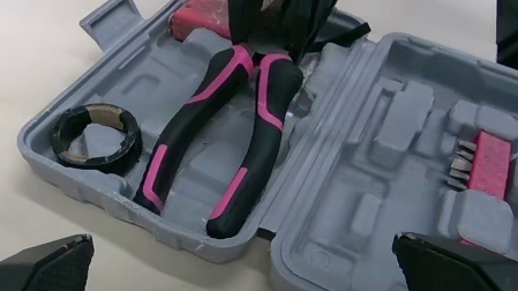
**Question:** How far does the black tape roll lie from the point of view of this shot in centimetres?
**Answer:** 21.7

**Question:** The black tape roll width in centimetres?
**Answer:** 4.3

